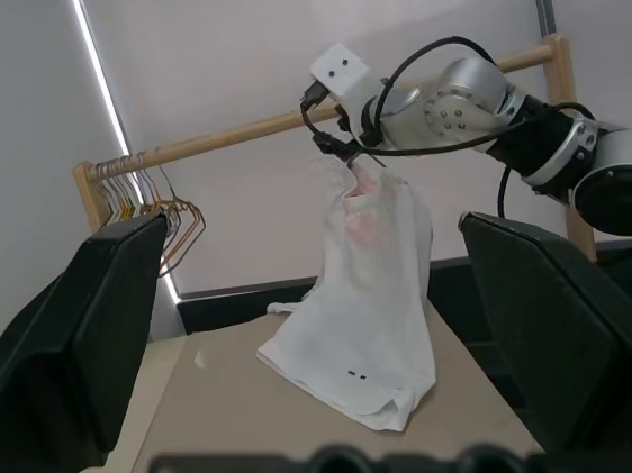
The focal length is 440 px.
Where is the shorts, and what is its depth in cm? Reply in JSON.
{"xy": [368, 294], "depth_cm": 60.3}
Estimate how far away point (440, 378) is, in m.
0.467
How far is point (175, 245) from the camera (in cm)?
82.3
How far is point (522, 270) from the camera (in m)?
0.081
